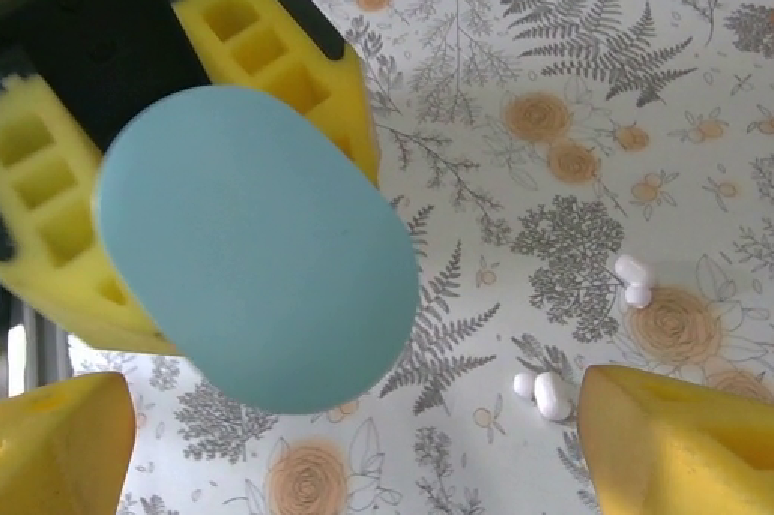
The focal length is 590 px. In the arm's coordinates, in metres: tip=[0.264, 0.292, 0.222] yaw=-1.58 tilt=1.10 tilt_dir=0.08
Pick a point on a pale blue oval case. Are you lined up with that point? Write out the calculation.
Pale blue oval case: at (265, 257)
Going straight down, the gripper lands at: (355, 398)
Offset right in the image ≈ -0.010 m
Offset up in the image ≈ 0.016 m
Image right, in the arm's axes = (cos(yaw), sin(yaw)) = (cos(-1.58), sin(-1.58)) = (-0.009, -1.000)
Image up, in the arm's axes = (-sin(yaw), cos(yaw)) = (1.000, -0.009)
Move = offset right · image right + offset up · image up = -0.010 · (-0.009, -1.000) + 0.016 · (1.000, -0.009) = (0.016, 0.010) m
Target = tip + move = (0.264, 0.292) + (0.016, 0.010) = (0.280, 0.302) m
Length of the move = √(0.016² + 0.010²) = 0.019 m
Lined up (within 0.02 m)? 0.019 < 0.02, so yes
